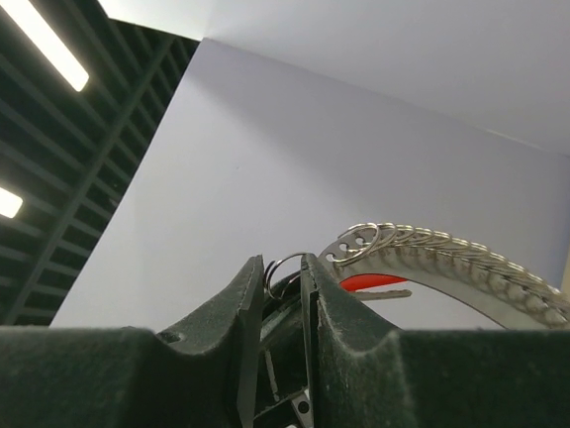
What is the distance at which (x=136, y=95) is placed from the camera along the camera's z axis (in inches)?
96.72

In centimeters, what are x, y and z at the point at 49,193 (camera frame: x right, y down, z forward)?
(-128.6, -11.1, 211.0)

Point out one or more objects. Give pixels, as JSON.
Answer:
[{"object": "red tag", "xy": [372, 281]}, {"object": "key blade", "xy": [389, 294]}, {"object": "keyring", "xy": [446, 253]}]

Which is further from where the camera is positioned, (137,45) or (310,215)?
(137,45)

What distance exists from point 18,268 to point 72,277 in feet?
1.621

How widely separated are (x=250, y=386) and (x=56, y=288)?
280.0 cm

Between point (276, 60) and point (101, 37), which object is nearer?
point (276, 60)

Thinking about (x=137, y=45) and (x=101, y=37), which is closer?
(x=101, y=37)

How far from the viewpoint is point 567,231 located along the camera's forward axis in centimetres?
79.1

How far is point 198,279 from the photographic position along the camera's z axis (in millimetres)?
804

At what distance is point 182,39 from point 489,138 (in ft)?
7.978

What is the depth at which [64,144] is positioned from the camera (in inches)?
81.89

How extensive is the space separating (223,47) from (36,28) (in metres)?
1.227

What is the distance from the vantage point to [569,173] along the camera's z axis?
2.728 ft

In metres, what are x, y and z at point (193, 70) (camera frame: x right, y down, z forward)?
(-0.218, -0.341, 0.932)

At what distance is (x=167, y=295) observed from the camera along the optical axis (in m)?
0.796

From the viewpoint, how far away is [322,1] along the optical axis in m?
0.707

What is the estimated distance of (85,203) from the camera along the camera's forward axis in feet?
7.926
